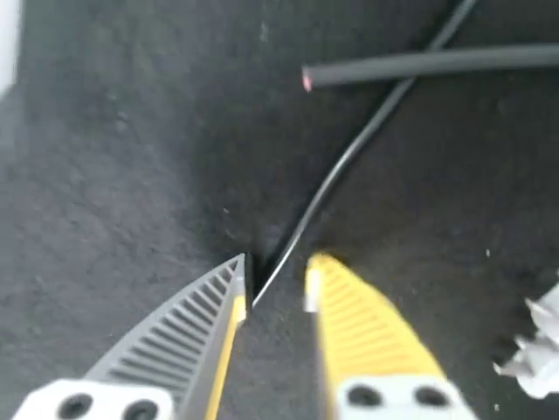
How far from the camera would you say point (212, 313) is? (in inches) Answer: 4.0 in
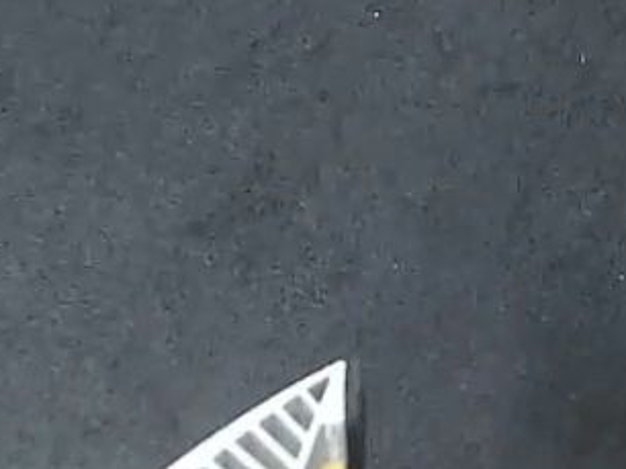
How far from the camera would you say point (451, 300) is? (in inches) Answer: 7.7 in
